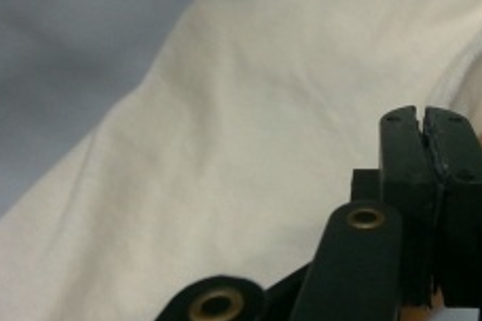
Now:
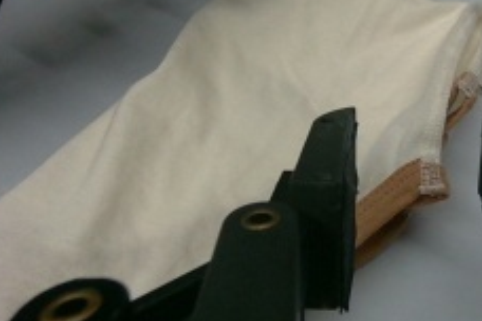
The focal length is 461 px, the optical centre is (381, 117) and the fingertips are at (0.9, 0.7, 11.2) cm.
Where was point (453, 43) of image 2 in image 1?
out of view
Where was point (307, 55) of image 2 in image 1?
[325, 55]
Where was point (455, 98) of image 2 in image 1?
out of view
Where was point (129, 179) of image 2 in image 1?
[109, 233]
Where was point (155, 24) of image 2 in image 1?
[135, 23]
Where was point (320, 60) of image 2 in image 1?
[341, 59]
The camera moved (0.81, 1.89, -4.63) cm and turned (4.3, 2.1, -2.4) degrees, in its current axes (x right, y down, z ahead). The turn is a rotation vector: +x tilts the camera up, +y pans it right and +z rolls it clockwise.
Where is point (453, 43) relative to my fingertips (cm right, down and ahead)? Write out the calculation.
Same point in image 1: out of view, so can't triangulate
Depth ≈ 21.0 cm
Right of the camera = (x - centre x) · depth / focal length = (453 - 381) · 21.0 / 461 = 3.3 cm
Down from the camera = (y - centre y) · depth / focal length = (43 - 117) · 21.0 / 461 = -3.4 cm
Offset = (right, down, depth) - fingertips = (3.3, -3.4, 21.0) - (0.9, 0.7, 11.2) = (2.4, -4.1, 9.8) cm
Would closing now pinch that exact spot? no
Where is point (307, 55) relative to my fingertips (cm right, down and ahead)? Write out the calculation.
Same point in image 1: (325, 55)
Lens distortion: small
Corrected for the turn = (325, 55) rotated by (-4.3, -2.1, 2.4) degrees = (310, 87)
Disparity in y = 87 - 55 = 32 px
Pixels from centre = 87 - 117 = -30 px
Depth = (focal length · move down - pixels from centre · move ahead) / disparity = (461 · 1.89 - (-30) · (-4.63)) / 32 = (871.29 - 138.9) / 32 = 732.39 / 32 = 22.9 cm
Right of the camera = (x - centre x) · depth / focal length = (307 - 381) · 22.9 / 461 = -3.7 cm
Down from the camera = (y - centre y) · depth / focal length = (55 - 117) · 22.9 / 461 = -3.1 cm
Offset = (right, down, depth) - fingertips = (-3.7, -3.1, 22.9) - (0.9, 0.7, 11.2) = (-4.6, -3.8, 11.7) cm
Would closing now pinch that exact spot? no
